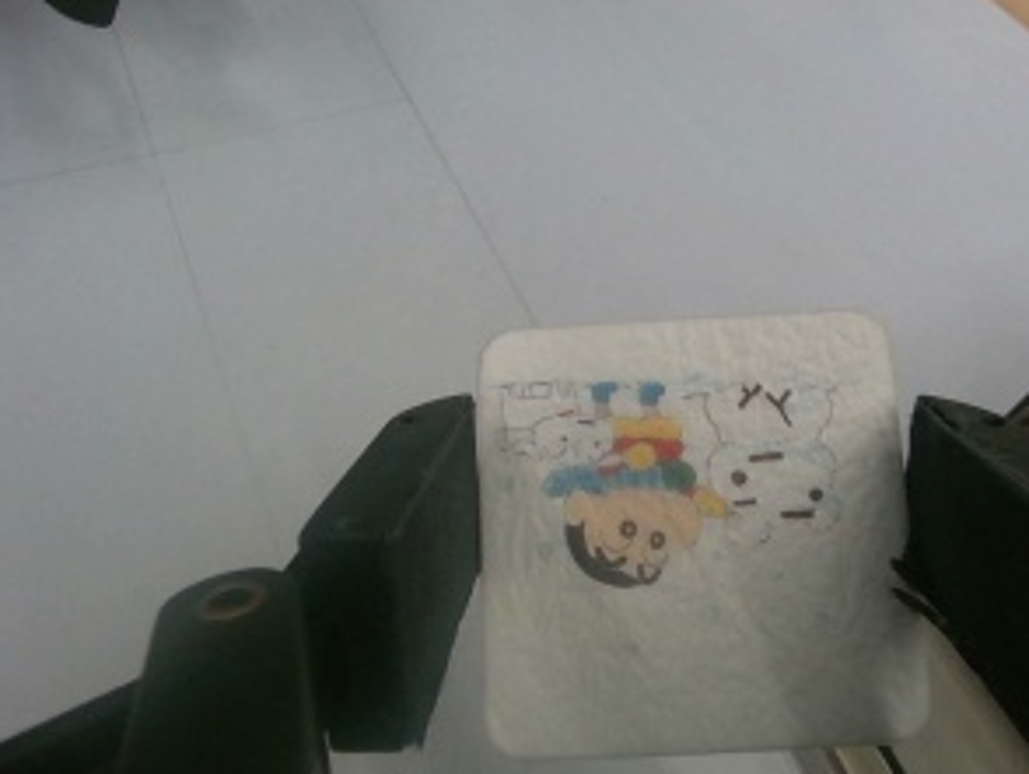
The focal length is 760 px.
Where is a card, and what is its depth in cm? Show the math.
Position in the image: (691, 467)
Opposite edges: (689, 324), (709, 750)
Size in pixels = √((709 - 689)² + (750 - 324)²) = 426 px
Physical size ≈ 4.8 cm
Distance from the camera = focal length · physical size / size in pixels = 760 · 4.8 / 426 = 8.6 cm
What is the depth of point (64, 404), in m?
0.21
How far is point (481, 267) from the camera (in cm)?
24.9
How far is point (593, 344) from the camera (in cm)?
9.1
